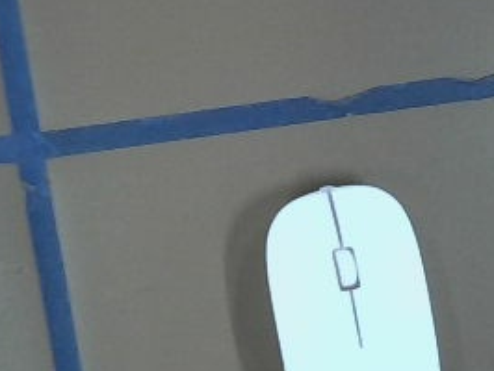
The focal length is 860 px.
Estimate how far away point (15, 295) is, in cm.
32.1
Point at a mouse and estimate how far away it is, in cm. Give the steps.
Position in the image: (350, 301)
Edge pixels: (279, 336), (429, 307)
Size in the image = sqrt((429 - 279)^2 + (336 - 307)^2) = 153 px
Actual size ≈ 5.6 cm
Distance from the camera = focal length * actual size / size in the image = 860 * 5.6 / 153 = 31.5 cm
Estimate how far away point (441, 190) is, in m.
0.333
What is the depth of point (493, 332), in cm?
34.8
